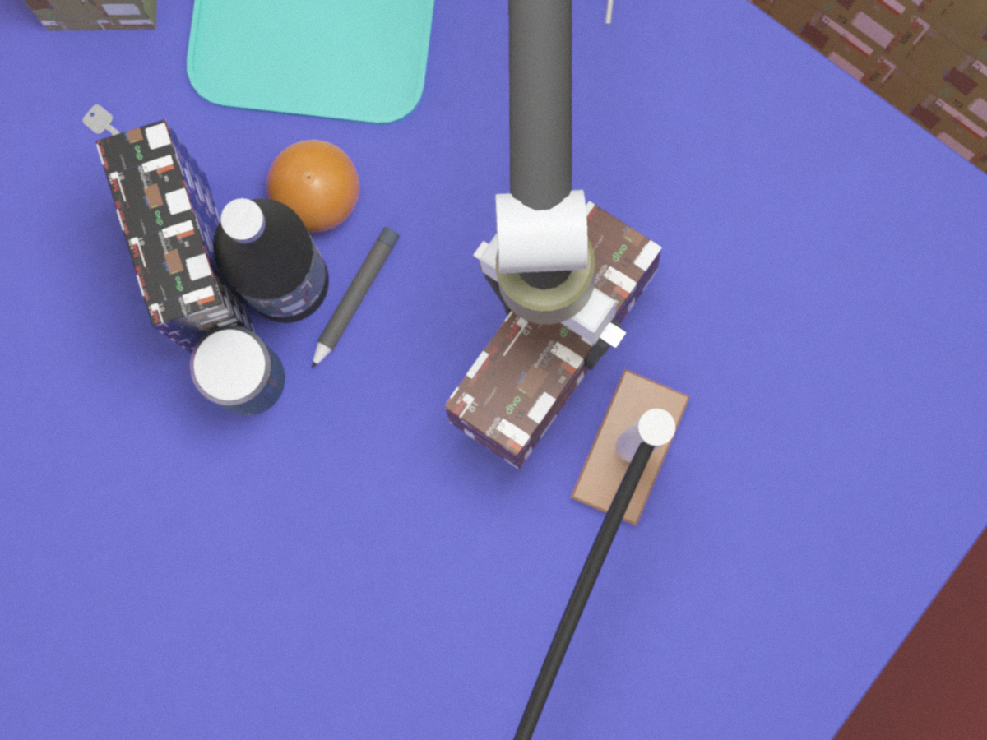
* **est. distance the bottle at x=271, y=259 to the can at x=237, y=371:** 13 cm
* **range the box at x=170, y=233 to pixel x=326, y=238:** 24 cm
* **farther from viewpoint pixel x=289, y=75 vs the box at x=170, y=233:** pixel x=289, y=75
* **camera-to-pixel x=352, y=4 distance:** 166 cm
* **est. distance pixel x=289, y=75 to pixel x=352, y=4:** 9 cm
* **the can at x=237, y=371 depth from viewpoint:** 150 cm
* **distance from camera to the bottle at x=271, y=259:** 141 cm
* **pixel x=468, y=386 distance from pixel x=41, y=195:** 45 cm
